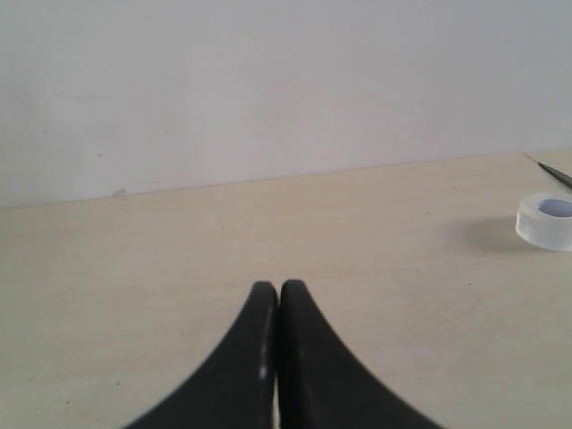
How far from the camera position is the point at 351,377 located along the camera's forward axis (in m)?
0.08

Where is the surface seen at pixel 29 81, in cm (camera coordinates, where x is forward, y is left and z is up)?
(59.8, 32.5, 16.8)

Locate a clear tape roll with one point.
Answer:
(553, 218)

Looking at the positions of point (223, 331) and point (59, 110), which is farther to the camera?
point (59, 110)

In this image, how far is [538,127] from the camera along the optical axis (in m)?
0.66

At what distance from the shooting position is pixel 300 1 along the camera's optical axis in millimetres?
562

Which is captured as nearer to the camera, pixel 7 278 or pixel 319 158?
pixel 7 278

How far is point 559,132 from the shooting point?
665mm

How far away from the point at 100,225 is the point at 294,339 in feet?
1.88

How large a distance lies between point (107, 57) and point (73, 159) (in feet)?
0.51

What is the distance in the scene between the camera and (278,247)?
1.700 ft

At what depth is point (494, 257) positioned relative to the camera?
0.46 metres

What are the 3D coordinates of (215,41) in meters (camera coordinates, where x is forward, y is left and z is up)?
(0.581, 0.087, 0.215)

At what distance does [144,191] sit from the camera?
68.5 centimetres

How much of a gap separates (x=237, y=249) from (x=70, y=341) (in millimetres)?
183

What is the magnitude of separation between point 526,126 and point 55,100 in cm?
63.1

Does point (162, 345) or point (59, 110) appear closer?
point (162, 345)

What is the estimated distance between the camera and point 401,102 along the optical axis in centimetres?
63.4
